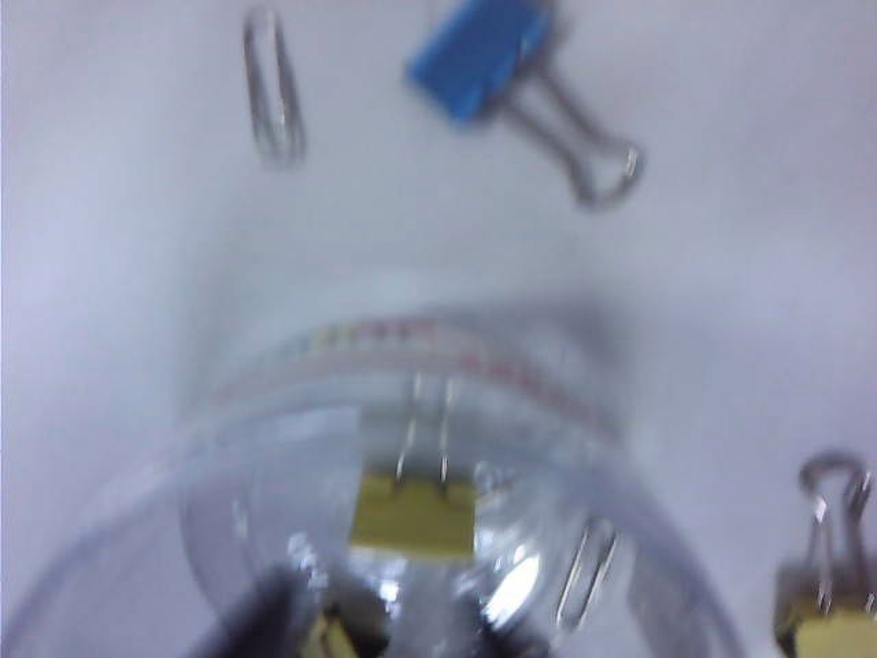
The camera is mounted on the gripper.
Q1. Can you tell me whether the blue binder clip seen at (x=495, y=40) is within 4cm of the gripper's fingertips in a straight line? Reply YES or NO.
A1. NO.

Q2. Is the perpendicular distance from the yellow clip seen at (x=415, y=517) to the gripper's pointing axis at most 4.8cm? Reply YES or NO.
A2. YES.

